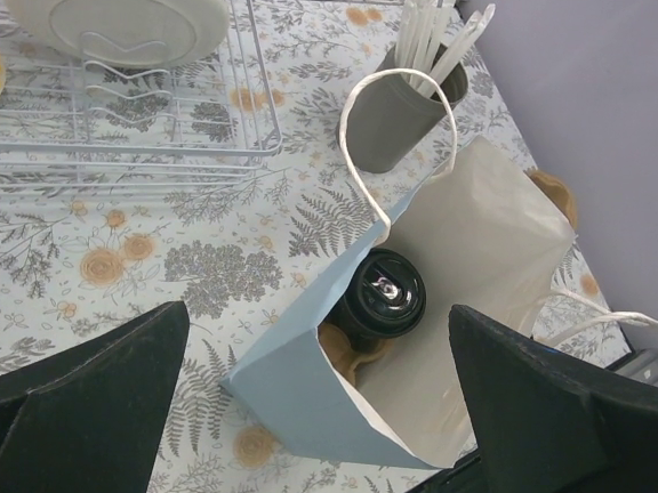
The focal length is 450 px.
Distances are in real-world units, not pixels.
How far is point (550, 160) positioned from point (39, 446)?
2.984 feet

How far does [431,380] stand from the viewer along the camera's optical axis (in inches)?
13.55

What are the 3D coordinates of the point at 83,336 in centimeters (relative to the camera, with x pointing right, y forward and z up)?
(-23.4, 41.8, -8.5)

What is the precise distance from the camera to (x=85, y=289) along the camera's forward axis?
0.433m

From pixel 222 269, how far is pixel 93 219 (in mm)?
143

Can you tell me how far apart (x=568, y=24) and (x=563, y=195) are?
11.77 inches

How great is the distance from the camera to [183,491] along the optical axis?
0.404 meters

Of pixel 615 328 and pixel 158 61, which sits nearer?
pixel 158 61

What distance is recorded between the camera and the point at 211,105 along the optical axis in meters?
0.573

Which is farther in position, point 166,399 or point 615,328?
point 615,328

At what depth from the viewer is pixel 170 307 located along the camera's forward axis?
135 mm

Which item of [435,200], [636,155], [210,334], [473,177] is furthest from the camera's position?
[636,155]

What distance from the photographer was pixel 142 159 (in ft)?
1.669

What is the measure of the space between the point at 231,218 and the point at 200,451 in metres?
0.253

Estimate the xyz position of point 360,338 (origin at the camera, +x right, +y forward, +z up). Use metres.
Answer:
(0.032, 0.458, -0.094)

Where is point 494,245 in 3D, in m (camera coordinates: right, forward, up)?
(0.141, 0.384, 0.000)

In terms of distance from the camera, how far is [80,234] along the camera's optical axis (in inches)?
17.73

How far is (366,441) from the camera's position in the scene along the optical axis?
27.3 centimetres

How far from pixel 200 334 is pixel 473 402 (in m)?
0.383

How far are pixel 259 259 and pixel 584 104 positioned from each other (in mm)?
622

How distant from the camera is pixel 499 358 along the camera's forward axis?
10.8 cm

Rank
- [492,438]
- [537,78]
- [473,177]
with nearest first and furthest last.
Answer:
1. [492,438]
2. [473,177]
3. [537,78]

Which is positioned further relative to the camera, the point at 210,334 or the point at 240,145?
the point at 240,145
